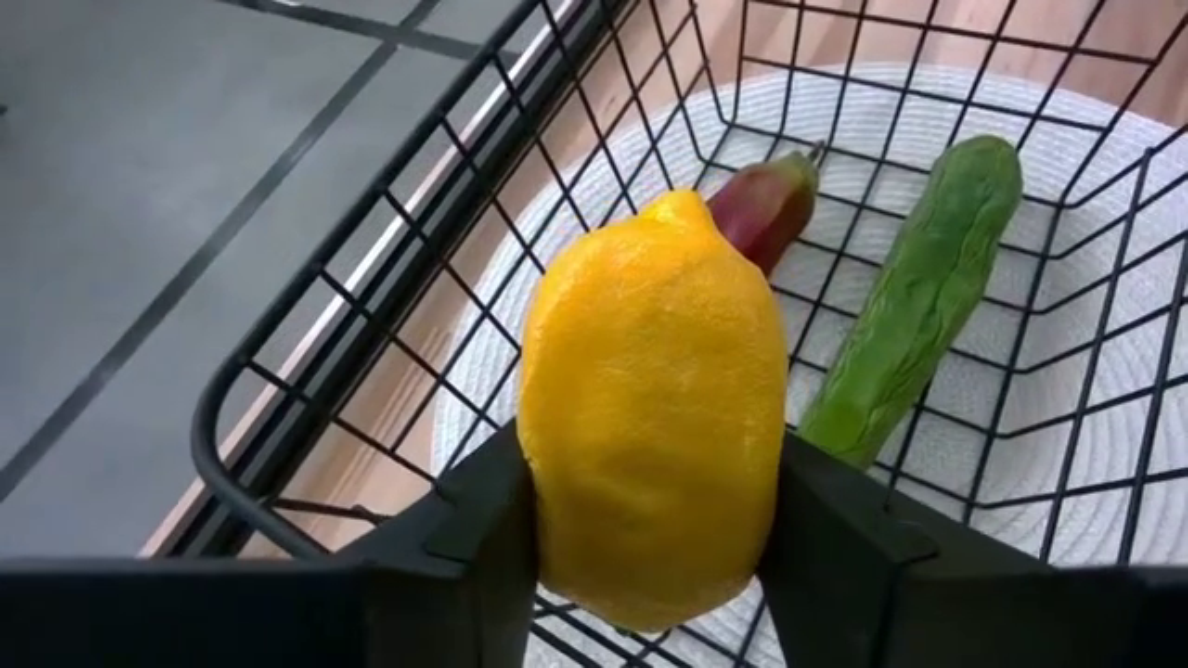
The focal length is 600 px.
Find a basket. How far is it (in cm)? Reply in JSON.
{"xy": [880, 65], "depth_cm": 30.7}
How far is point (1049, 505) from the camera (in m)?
0.206
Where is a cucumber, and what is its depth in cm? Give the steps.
Position in the image: (934, 277)
Endpoints: (878, 276), (965, 322)
Apparent span = √((965 - 878)² + (322 - 276)²) = 98 px
Physical span ≈ 3.5 cm
Depth = focal length · physical span / apparent span = 600 · 3.5 / 98 = 21.4 cm
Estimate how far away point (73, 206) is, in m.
1.664
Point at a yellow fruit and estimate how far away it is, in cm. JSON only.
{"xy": [650, 425], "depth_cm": 7.9}
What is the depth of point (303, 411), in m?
0.270
